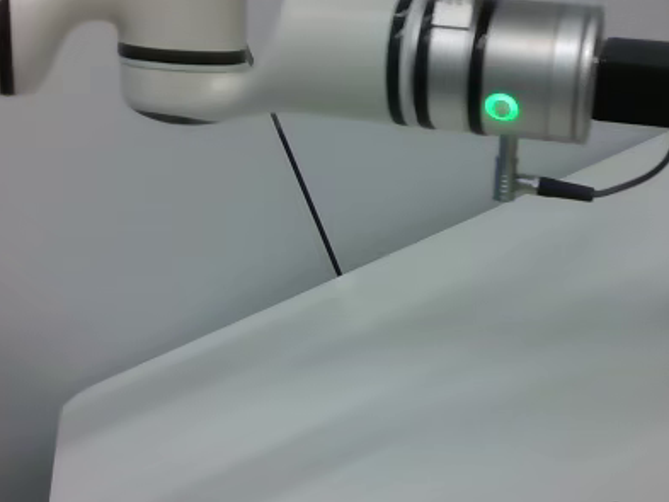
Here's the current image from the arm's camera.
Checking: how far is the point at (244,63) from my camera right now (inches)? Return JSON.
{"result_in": 17.6}
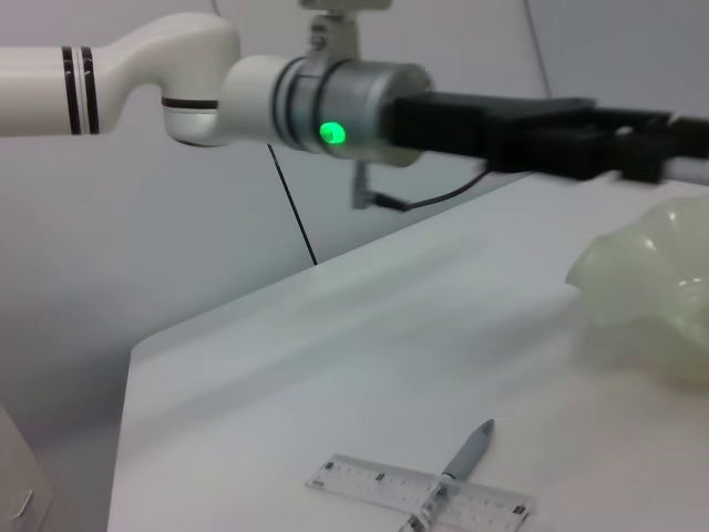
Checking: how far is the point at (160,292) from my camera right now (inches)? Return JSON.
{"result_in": 31.7}
